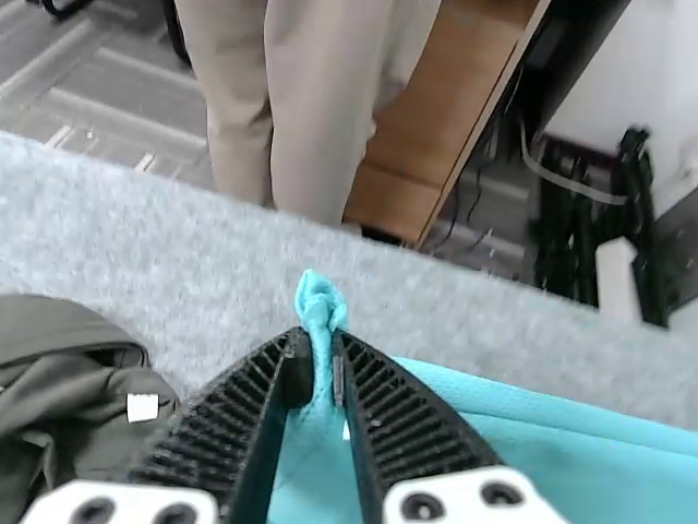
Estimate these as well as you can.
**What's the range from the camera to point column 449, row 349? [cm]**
Around 31.5 cm

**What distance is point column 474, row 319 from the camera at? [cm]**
Around 32.9 cm

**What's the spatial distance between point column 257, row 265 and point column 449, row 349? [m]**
Around 0.137 m

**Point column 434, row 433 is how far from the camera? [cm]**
Around 9.0 cm

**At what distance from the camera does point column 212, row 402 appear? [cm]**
Around 10.2 cm

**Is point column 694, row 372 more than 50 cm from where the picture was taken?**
No

